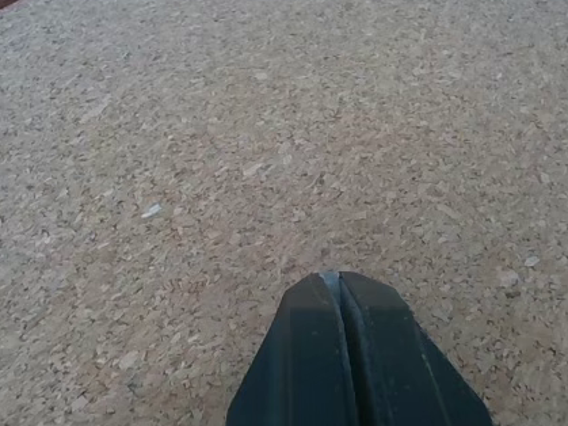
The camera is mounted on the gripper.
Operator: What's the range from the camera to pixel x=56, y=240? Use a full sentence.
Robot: The depth of pixel x=56, y=240 is 12 cm.
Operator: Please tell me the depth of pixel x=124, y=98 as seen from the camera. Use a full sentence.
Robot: From where the picture was taken, pixel x=124, y=98 is about 15 cm away.
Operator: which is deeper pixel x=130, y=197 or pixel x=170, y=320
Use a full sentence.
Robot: Ranking pixel x=130, y=197 and pixel x=170, y=320 by depth, the farther comes out as pixel x=130, y=197.
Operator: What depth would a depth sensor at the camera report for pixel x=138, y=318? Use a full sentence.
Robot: Seen from the camera, pixel x=138, y=318 lies at a depth of 11 cm.
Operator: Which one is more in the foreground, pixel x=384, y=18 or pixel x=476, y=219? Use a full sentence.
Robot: Of pixel x=476, y=219 and pixel x=384, y=18, the one nearer the lens is pixel x=476, y=219.
